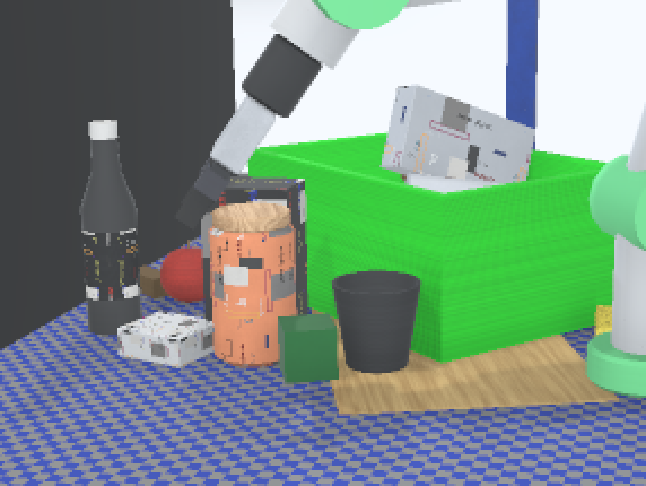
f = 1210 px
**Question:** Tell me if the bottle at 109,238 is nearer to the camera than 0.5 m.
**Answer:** no

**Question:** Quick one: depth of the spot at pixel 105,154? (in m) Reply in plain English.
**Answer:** The camera sees the spot at pixel 105,154 at a depth of 1.29 m.

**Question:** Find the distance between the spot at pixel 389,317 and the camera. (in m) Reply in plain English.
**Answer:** The spot at pixel 389,317 appears at a camera distance of 1.16 m.

